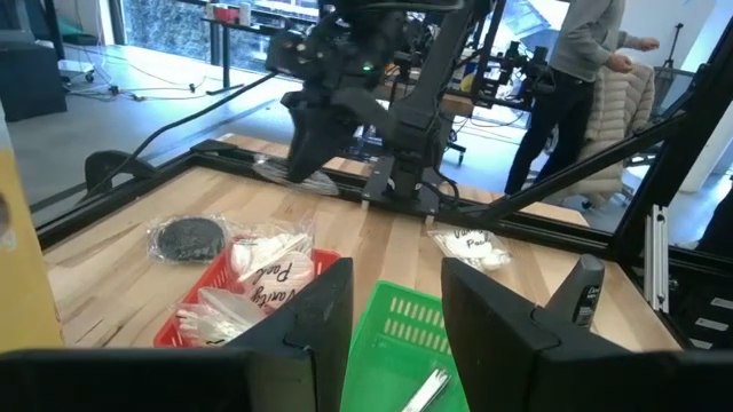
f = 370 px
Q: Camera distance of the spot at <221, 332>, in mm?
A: 243 mm
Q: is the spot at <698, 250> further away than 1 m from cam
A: no
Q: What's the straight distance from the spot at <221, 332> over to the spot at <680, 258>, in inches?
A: 27.2 in
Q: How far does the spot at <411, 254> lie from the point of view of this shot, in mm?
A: 515 mm
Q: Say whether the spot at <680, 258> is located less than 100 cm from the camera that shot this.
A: yes
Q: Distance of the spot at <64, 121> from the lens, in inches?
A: 116.5 in
